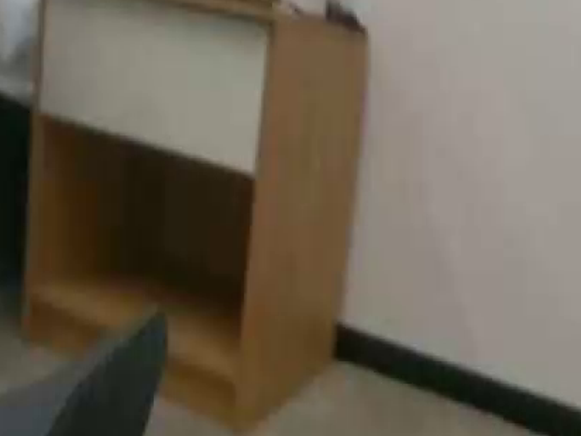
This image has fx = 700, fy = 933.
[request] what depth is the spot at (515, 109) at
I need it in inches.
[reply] That's 42.3in.
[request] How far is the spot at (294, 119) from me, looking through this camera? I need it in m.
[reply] That's 0.968m.
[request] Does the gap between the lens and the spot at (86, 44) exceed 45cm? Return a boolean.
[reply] True
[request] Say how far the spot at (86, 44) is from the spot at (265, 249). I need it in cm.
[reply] Approximately 33.3cm.
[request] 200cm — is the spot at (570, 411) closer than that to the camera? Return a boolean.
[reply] True
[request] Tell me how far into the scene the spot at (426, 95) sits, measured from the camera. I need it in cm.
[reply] That's 114.1cm.
